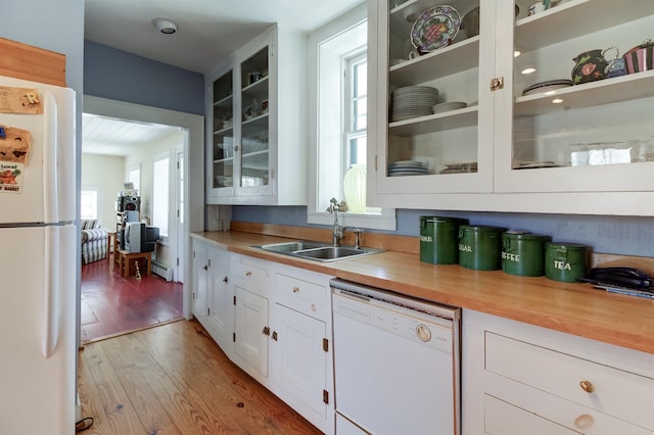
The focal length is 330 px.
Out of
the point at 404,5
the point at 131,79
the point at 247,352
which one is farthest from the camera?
the point at 131,79

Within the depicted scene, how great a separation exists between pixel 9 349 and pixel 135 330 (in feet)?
6.72

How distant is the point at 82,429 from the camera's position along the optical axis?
1.69m

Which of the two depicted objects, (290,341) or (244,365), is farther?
(244,365)

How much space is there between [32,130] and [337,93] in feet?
5.88

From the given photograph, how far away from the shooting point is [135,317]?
11.1ft

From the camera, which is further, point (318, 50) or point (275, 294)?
point (318, 50)

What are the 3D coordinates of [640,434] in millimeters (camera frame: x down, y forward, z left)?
(508, 761, -733)

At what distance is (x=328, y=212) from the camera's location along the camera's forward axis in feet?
7.51

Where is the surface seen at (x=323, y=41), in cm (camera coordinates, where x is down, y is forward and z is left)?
(-124, 229, 3)

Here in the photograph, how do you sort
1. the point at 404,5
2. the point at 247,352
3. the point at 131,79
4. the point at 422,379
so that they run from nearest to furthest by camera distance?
1. the point at 422,379
2. the point at 404,5
3. the point at 247,352
4. the point at 131,79

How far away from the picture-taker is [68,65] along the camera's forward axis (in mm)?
1760

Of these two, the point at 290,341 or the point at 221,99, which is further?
the point at 221,99

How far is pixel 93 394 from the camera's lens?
2.00m

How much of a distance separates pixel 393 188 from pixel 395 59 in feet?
2.17

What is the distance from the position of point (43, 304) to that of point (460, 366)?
4.90 ft

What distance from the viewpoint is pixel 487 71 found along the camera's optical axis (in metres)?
1.27

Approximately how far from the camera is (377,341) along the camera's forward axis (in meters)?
1.29

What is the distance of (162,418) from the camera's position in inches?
70.1

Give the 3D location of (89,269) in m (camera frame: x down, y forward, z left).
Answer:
(0.92, 5.82, 4.25)

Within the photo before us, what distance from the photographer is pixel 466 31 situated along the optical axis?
4.69 ft

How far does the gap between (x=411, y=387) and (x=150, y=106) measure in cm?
300

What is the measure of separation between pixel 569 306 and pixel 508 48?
3.08 feet
